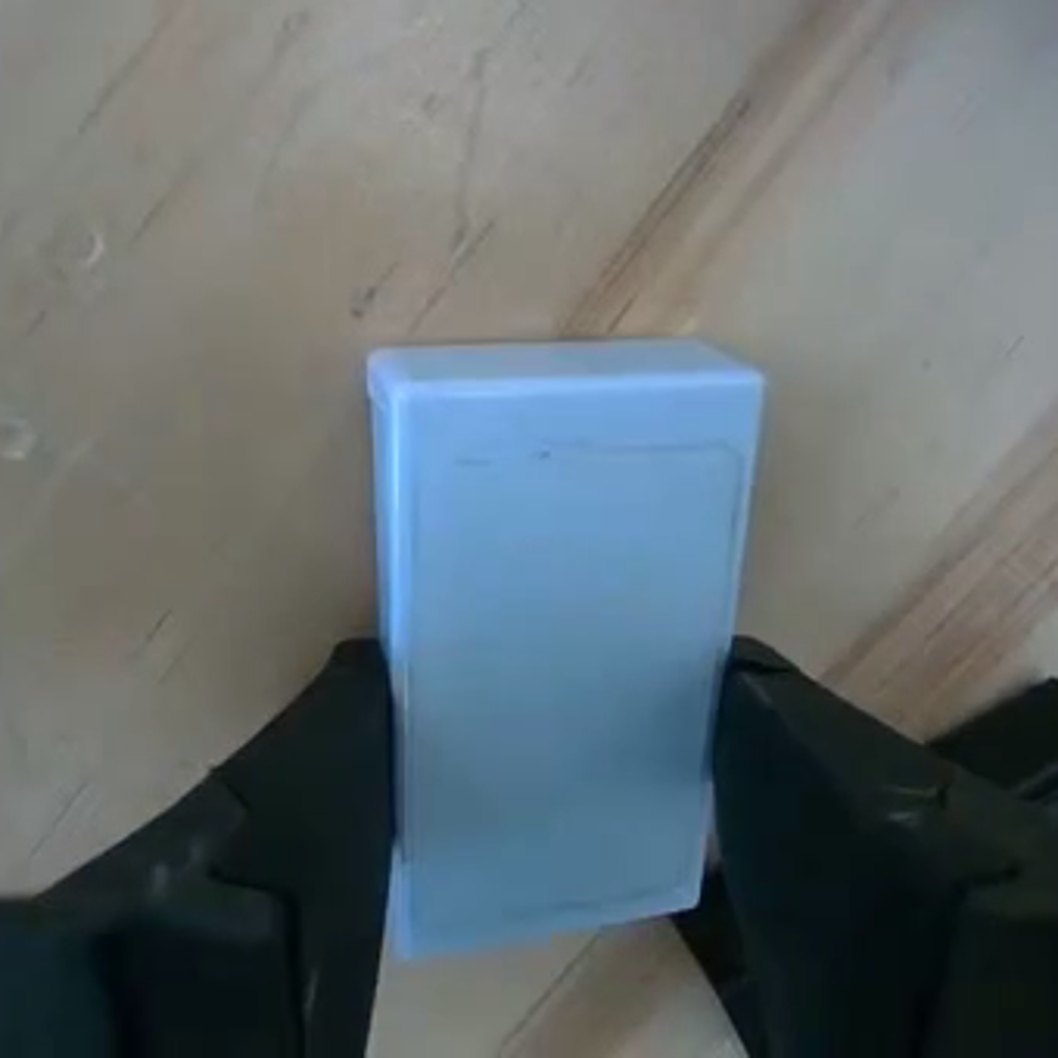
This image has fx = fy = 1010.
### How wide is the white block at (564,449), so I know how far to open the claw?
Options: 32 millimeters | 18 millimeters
32 millimeters

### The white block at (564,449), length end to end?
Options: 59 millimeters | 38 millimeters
59 millimeters

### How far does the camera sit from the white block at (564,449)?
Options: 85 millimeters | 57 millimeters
85 millimeters

